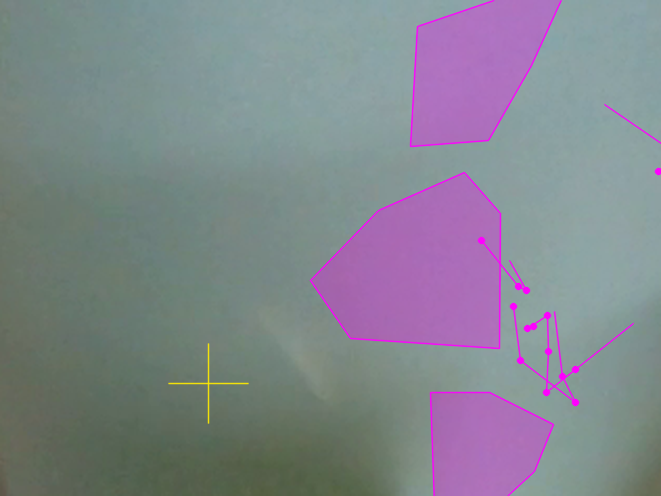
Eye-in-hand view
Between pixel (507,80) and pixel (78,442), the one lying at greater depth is pixel (507,80).
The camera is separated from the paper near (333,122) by 9 cm.
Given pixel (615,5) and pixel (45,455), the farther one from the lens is pixel (615,5).
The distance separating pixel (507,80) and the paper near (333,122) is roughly 3 cm.
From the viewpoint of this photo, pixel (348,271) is 9 cm away.
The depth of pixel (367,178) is 9 cm.
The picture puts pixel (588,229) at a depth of 12 cm.
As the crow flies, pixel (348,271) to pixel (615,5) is 7 cm.
